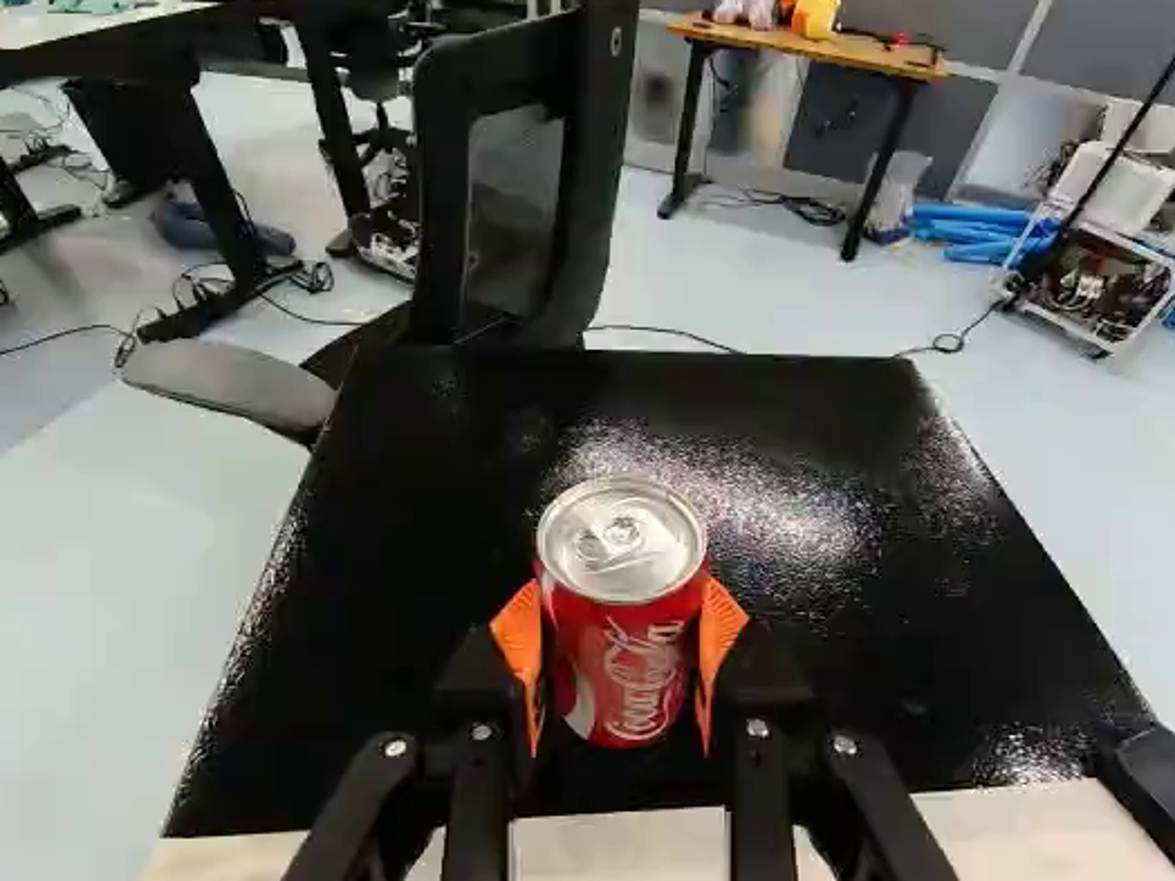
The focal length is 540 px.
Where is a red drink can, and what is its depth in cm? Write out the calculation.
Position in the image: (622, 543)
Edge pixels: (548, 611), (698, 611)
Size in pixels = 698 − 548 = 150 px
Actual size ≈ 4.9 cm
Distance from the camera = focal length × actual size / size in pixels = 540 × 4.9 / 150 = 17.6 cm
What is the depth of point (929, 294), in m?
2.325
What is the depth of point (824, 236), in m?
2.621
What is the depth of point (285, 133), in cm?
286.1
